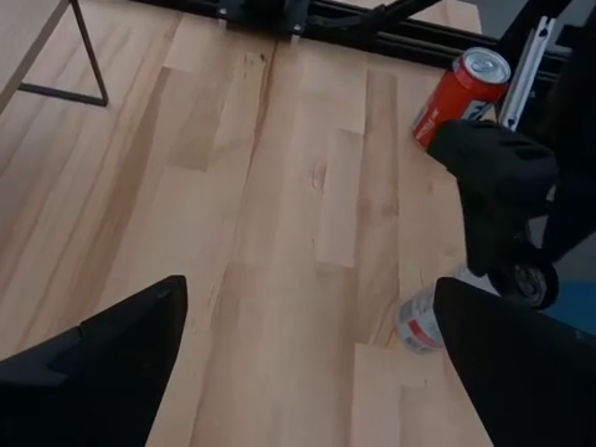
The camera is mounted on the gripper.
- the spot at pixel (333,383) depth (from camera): 38.1 centimetres
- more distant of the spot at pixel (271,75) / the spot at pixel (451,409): the spot at pixel (271,75)
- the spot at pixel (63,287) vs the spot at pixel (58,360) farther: the spot at pixel (63,287)
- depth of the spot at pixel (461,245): 48.3 centimetres
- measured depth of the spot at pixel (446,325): 10.2 centimetres
